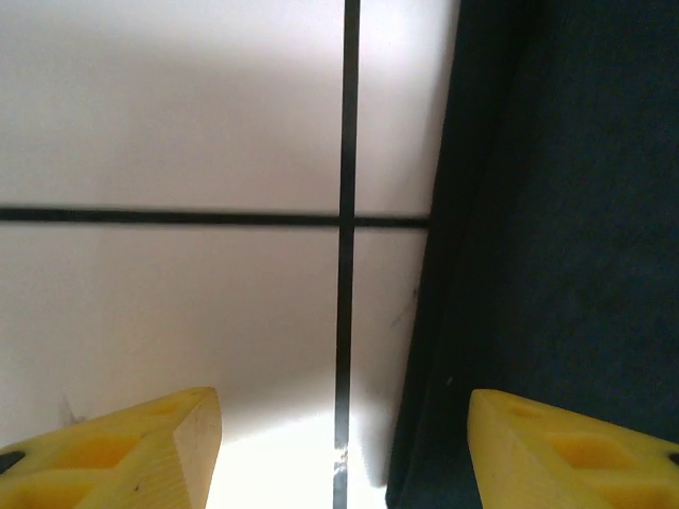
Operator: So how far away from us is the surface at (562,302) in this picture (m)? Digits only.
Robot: 0.115
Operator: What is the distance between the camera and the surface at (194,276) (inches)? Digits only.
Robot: 3.9
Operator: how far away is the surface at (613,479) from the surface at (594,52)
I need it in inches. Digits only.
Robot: 4.0
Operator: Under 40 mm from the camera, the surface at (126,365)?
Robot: no
